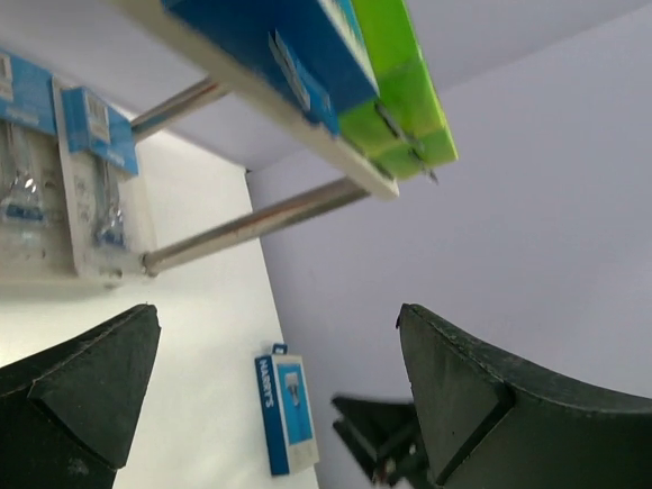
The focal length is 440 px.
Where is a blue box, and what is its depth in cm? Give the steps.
Pixel: (290, 438)
Opposite edges: (278, 354), (296, 472)
Apparent size = sqrt((296 - 278)**2 + (472 - 354)**2) = 119 px
True size ~ 18.7 cm
Depth = focal length * true size / apparent size = 440 * 18.7 / 119 = 69.1 cm
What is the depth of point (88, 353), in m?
0.099
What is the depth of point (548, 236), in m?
0.718
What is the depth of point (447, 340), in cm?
10.4
